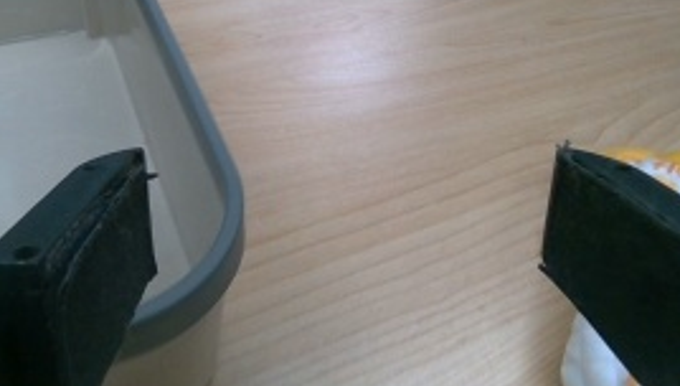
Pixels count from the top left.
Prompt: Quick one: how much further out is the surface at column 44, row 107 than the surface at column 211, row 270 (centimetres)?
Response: 15.1

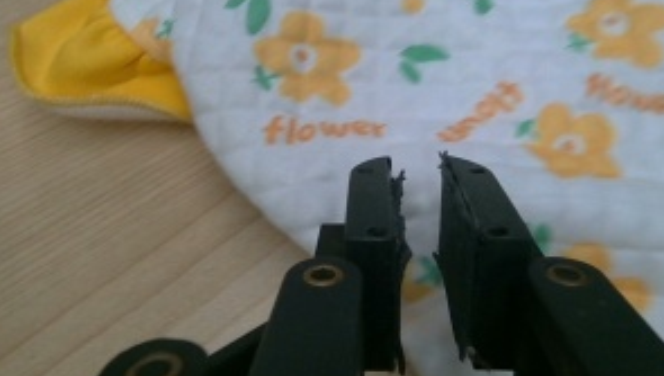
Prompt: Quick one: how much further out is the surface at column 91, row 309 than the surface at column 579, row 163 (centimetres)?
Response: 2.4

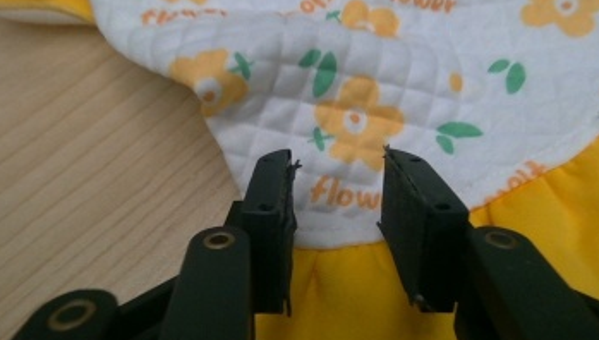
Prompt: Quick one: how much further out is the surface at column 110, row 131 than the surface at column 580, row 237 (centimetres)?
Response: 3.5

